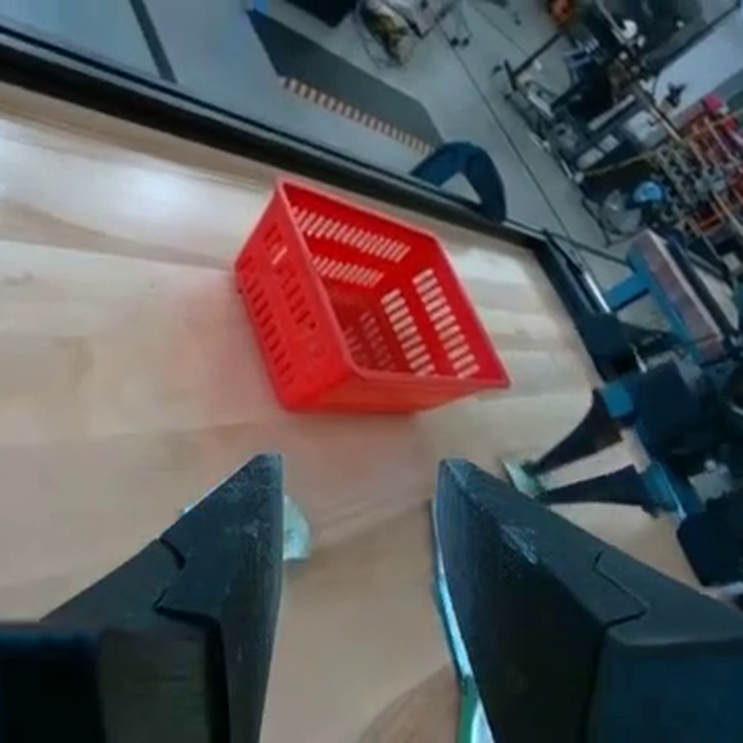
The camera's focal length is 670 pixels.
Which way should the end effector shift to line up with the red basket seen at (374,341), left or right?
Right.
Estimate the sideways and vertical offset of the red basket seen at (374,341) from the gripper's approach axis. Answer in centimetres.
Right by 3.0 centimeters and down by 6.7 centimeters.
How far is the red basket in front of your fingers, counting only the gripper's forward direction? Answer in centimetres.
30.8 centimeters.
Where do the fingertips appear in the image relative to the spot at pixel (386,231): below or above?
Below.
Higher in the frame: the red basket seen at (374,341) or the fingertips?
The red basket seen at (374,341).
